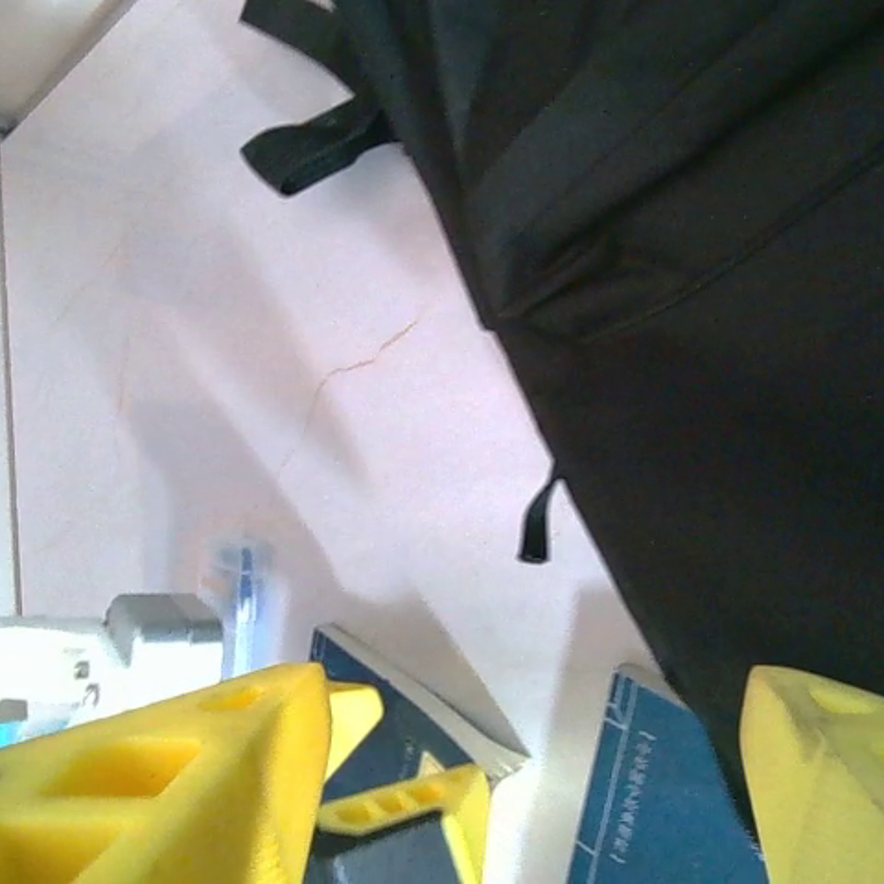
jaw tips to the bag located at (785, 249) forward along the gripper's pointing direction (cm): 12.1
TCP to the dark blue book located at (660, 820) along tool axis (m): 0.090
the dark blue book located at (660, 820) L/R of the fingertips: right
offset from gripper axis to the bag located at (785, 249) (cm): right by 6.4; up by 3.3
